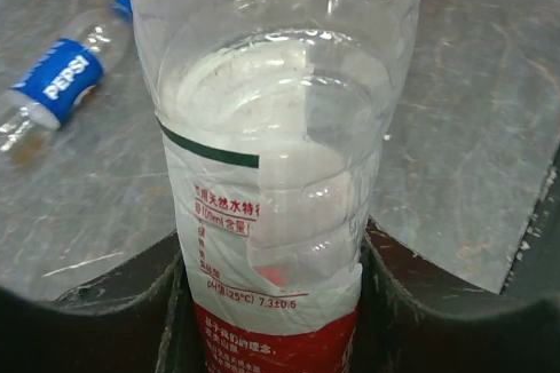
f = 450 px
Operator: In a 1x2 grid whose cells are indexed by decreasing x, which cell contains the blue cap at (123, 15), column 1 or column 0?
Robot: Column 1.
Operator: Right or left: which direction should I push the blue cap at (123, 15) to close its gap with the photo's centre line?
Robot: Right.
